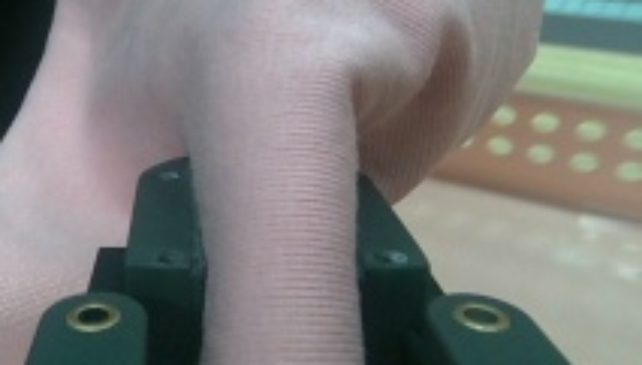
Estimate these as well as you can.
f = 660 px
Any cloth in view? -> Yep
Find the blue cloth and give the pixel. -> Blue cloth not visible
